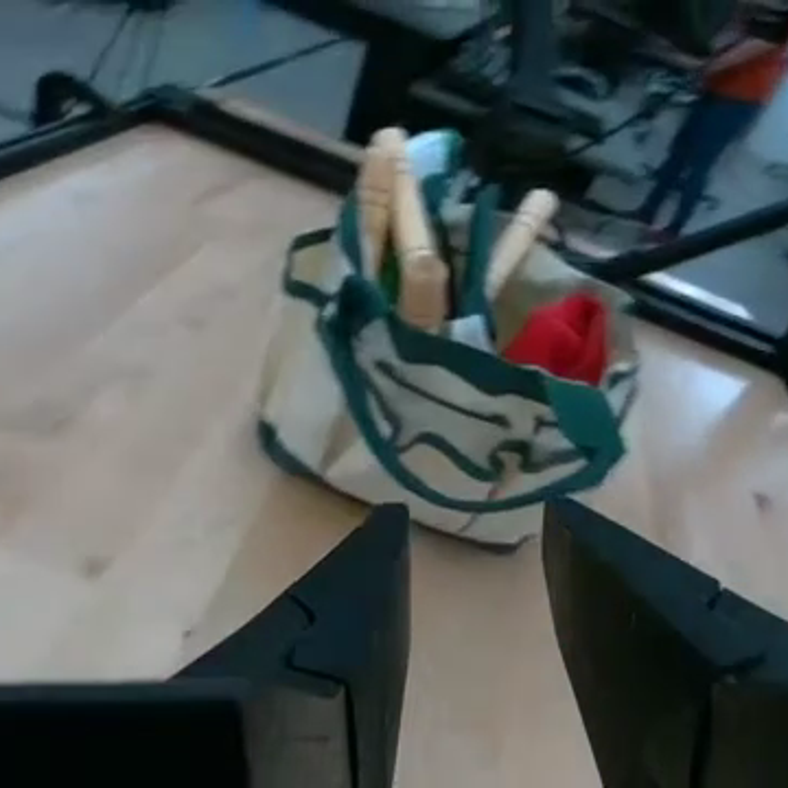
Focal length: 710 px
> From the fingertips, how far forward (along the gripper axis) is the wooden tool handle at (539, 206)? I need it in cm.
31.5 centimetres
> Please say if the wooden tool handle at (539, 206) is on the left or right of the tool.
right
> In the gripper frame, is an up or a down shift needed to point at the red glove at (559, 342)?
down
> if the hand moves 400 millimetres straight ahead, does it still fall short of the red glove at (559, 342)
no
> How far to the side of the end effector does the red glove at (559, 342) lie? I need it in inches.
right 2.4 inches
